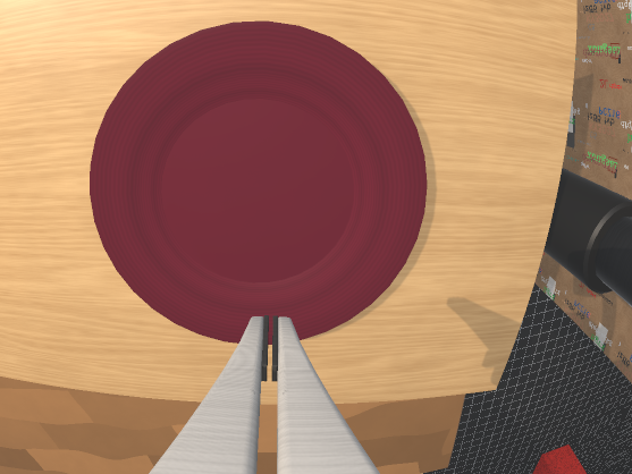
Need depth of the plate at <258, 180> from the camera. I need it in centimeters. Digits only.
26.9

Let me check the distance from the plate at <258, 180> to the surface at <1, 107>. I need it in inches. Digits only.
7.9

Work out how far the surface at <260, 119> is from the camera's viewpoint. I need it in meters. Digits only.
0.254

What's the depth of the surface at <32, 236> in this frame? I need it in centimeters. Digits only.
26.9

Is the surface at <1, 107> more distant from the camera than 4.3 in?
yes

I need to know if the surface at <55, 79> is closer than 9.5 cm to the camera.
no

